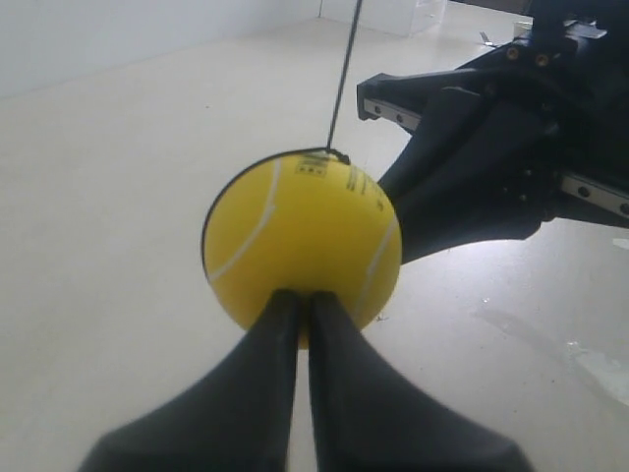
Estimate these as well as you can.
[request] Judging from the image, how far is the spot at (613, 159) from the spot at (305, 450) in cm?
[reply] Approximately 18.8 cm.
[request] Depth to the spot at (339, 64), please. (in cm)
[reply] Approximately 83.9 cm.
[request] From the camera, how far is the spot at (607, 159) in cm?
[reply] Approximately 17.7 cm.
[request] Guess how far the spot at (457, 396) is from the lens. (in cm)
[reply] Approximately 28.0 cm.
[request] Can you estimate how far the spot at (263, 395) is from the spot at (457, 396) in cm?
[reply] Approximately 24.2 cm.
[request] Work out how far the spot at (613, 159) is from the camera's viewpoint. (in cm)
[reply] Approximately 17.6 cm.
